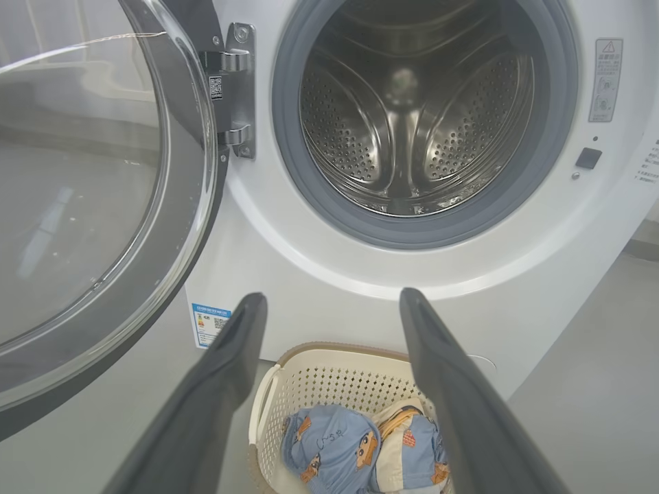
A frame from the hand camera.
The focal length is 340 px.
Input: Which is farther out, pixel x=563, y=255 or pixel x=192, y=335? Use a full sentence.
Output: Of pixel x=563, y=255 and pixel x=192, y=335, the one sitting further away is pixel x=192, y=335.
Input: Which is farther out, pixel x=546, y=196 or pixel x=541, y=383? Use a full sentence.
Output: Of pixel x=546, y=196 and pixel x=541, y=383, the one sitting further away is pixel x=541, y=383.
Input: Which is farther out, pixel x=235, y=28 or pixel x=488, y=230? Use a full sentence.
Output: Of pixel x=235, y=28 and pixel x=488, y=230, the one sitting further away is pixel x=488, y=230.
Input: From this vantage point, how far off is pixel x=657, y=178? No need to be exact. Use a full sentence.
Output: The camera is separated from pixel x=657, y=178 by 35 cm.
Input: Give me the direct distance from pixel x=657, y=178 to pixel x=563, y=255. No need to be exact. Use a full sentence.
Output: The distance of pixel x=657, y=178 from pixel x=563, y=255 is about 13 cm.
